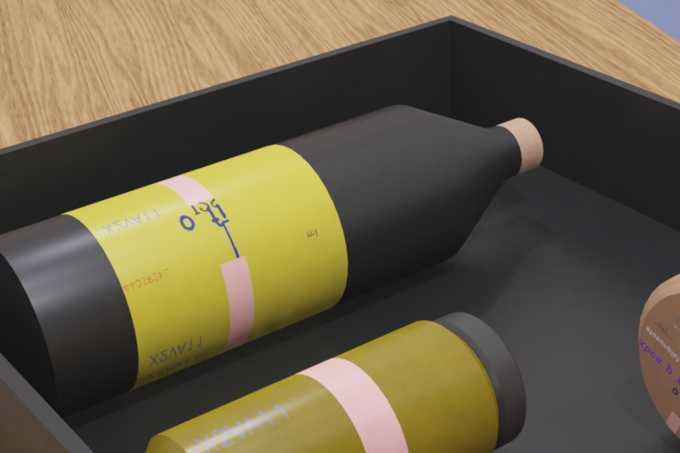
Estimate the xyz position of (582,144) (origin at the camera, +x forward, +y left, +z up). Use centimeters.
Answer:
(80.4, -14.4, 4.8)

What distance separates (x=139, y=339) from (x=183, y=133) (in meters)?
0.208

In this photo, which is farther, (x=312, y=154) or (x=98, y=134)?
(x=98, y=134)

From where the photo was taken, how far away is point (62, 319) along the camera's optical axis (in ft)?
1.901

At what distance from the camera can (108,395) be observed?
24.15 inches

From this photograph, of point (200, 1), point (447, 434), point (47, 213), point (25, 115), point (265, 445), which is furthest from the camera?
point (200, 1)

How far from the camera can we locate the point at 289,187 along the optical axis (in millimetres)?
647

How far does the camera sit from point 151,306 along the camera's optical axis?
60.0cm

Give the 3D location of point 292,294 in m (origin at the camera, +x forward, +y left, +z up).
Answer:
(0.645, 0.022, -0.032)

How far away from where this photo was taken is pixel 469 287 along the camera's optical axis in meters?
0.717

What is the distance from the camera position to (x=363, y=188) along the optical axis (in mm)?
662

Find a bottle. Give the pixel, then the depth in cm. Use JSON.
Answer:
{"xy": [243, 248], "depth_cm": 62.5}

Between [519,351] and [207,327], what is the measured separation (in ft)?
0.505

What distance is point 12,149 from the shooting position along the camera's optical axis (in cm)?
72.2

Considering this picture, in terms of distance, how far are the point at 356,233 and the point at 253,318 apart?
0.066 m

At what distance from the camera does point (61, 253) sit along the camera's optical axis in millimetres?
593

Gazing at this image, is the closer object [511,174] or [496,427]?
[496,427]

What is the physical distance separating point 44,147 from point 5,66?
334mm
